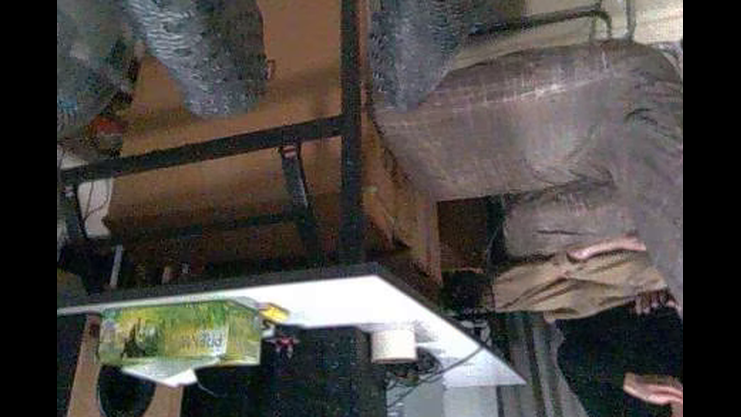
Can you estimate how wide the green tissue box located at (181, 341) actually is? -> 8.4 cm
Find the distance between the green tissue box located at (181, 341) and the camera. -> 72.0 cm
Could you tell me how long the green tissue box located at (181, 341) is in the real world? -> 20.5 cm
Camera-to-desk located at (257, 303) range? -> 75.8 cm
